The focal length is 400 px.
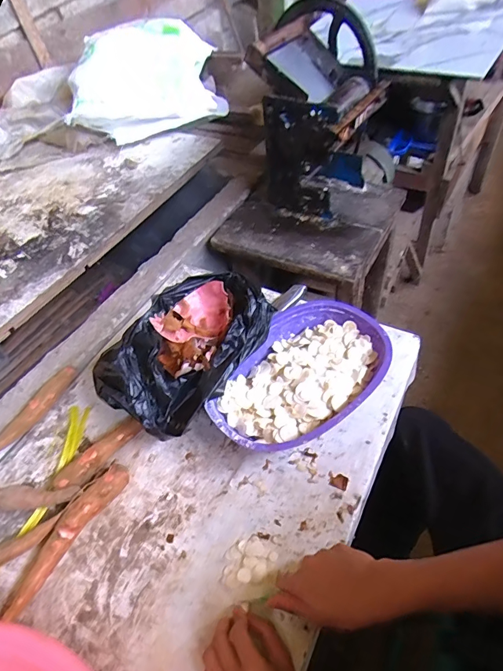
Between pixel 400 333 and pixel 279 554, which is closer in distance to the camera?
pixel 279 554

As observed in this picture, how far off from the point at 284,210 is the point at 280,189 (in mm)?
51

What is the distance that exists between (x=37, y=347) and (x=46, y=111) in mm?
823

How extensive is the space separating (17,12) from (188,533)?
1.838 meters

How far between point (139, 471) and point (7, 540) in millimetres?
201

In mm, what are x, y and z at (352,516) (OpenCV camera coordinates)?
(139, 249, 529)

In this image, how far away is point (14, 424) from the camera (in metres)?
0.684

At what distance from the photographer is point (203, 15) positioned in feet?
7.453

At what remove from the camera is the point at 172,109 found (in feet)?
4.187

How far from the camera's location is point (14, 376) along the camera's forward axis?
1.567 m

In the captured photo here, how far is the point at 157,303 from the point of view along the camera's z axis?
66.8 cm

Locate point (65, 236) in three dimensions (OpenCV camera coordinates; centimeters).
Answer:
(-45.2, -23.8, 102.1)

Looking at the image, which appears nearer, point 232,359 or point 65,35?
point 232,359

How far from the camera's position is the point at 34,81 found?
1.583 m

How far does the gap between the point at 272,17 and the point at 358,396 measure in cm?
152.3

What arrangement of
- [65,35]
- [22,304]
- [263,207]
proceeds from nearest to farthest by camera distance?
[22,304] → [263,207] → [65,35]

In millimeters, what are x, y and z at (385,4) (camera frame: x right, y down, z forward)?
(358, -875, 1121)

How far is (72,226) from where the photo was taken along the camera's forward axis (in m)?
1.046

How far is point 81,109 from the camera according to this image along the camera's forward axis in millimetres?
1148

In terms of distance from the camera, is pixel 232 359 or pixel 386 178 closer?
pixel 232 359

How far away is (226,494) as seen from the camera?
1.873 feet

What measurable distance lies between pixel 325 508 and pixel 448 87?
3.436 feet

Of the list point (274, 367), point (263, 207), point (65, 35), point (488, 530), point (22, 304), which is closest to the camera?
point (488, 530)
